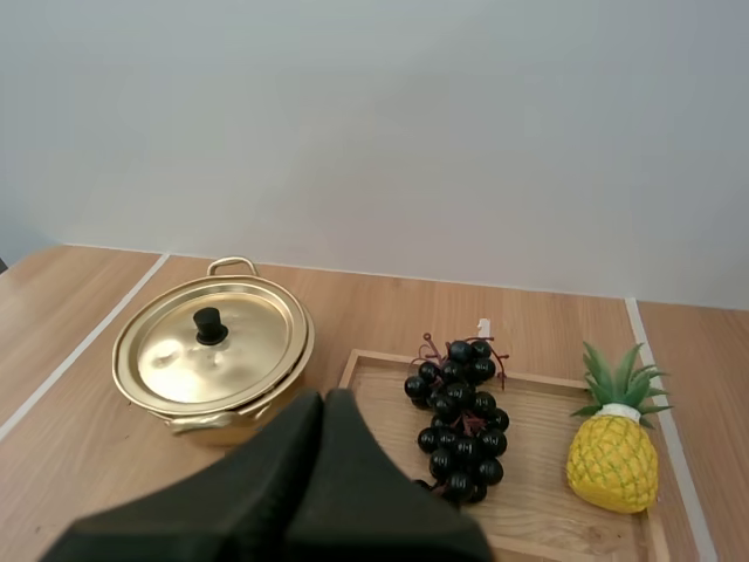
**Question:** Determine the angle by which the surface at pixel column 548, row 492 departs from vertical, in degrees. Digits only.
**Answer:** 89

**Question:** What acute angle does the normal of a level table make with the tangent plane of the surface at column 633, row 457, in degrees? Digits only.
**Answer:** 72

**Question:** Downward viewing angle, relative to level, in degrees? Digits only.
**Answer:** 40

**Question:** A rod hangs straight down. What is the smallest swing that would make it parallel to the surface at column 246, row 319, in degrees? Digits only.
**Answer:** 79

